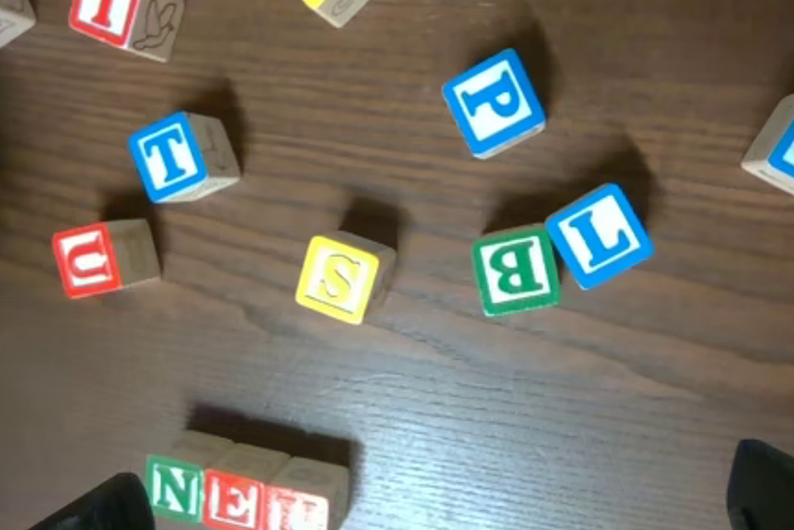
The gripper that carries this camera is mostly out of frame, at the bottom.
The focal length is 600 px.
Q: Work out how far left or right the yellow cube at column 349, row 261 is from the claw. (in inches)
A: left by 1.2
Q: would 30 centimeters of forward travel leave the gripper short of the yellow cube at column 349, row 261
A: nope
